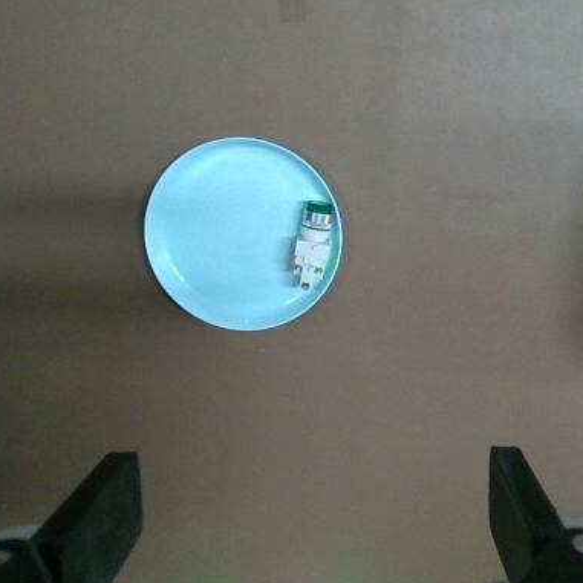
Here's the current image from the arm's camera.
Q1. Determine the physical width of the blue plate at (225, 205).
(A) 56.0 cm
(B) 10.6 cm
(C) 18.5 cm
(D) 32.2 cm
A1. (C) 18.5 cm

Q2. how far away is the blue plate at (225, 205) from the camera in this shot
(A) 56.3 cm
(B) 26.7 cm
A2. (A) 56.3 cm

